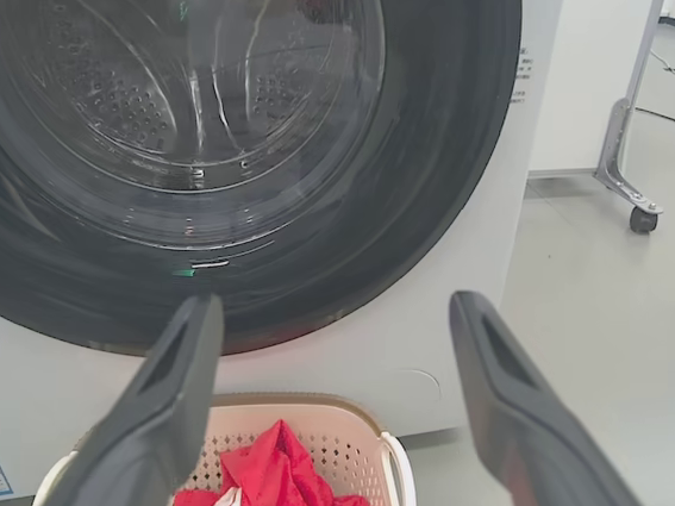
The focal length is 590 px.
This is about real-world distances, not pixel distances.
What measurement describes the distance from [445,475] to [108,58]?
0.52 meters

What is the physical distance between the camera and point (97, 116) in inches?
16.97

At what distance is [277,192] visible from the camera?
47.4 cm

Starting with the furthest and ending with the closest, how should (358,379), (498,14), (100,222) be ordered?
(358,379) → (100,222) → (498,14)

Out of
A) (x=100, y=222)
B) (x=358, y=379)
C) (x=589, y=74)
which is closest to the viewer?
(x=100, y=222)

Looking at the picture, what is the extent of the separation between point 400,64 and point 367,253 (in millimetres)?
142

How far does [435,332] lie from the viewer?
567 mm

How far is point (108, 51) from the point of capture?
0.41 metres

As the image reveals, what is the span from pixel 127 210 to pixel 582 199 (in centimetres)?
102.6

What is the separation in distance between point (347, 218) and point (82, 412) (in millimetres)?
296

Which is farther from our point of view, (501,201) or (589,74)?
(589,74)

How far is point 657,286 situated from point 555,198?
0.33 metres

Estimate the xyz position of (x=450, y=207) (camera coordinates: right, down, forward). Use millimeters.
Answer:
(85, -33, 443)

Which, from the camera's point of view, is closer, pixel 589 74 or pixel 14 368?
pixel 14 368

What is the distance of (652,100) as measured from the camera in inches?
71.74

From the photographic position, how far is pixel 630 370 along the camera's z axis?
0.79m

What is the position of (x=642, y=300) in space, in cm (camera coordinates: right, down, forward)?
(47.7, 7.5, 93.3)

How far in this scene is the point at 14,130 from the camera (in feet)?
1.33

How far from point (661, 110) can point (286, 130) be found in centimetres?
166.8

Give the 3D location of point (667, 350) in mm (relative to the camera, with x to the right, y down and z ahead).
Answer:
(456, 135, 829)

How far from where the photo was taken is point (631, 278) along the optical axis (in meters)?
0.99

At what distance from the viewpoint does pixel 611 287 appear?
960 mm

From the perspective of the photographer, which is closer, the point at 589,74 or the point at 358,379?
the point at 358,379
